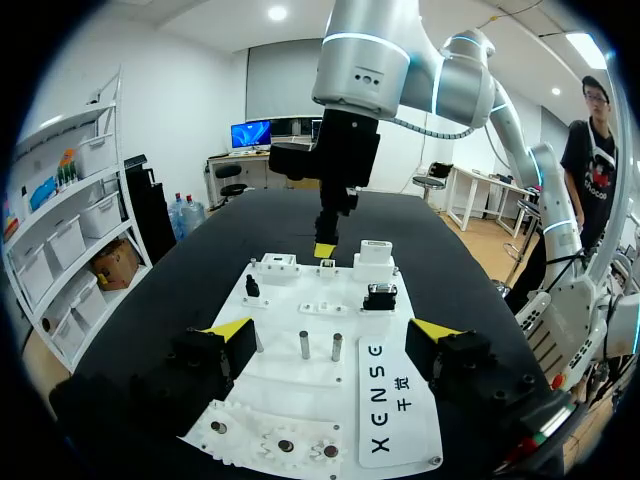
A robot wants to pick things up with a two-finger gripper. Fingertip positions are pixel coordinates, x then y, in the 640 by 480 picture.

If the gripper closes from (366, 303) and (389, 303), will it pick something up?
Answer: No

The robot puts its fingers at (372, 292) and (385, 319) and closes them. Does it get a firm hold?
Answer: Yes

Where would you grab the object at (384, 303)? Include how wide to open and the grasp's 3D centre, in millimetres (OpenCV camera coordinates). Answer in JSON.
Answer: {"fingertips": [[364, 291], [394, 321]], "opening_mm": 63, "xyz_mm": [61, 76, 251]}

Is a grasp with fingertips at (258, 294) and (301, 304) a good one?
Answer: No

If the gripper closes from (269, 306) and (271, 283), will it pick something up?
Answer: No

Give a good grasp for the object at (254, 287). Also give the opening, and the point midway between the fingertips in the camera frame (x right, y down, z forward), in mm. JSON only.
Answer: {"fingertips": [[241, 293], [268, 294]], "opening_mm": 37, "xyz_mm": [-98, 65, 259]}

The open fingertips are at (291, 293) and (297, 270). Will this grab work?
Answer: No

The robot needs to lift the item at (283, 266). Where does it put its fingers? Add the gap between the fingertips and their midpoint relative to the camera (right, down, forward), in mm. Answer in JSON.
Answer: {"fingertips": [[285, 281], [298, 261]], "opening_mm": 56, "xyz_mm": [-58, 41, 324]}

